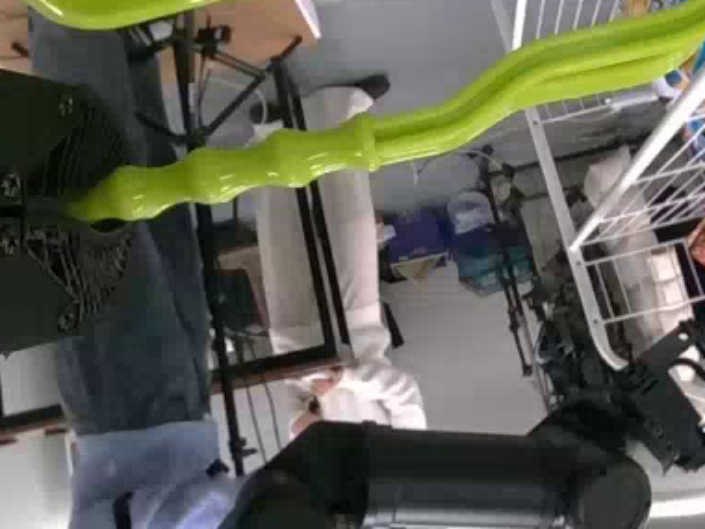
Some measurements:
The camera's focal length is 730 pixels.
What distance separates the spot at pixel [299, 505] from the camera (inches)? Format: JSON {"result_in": 21.9}
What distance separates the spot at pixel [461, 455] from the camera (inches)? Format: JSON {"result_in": 22.9}
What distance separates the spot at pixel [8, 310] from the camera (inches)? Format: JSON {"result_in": 6.2}
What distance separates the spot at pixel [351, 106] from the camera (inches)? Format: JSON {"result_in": 93.0}
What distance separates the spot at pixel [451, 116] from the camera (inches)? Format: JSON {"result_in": 7.0}
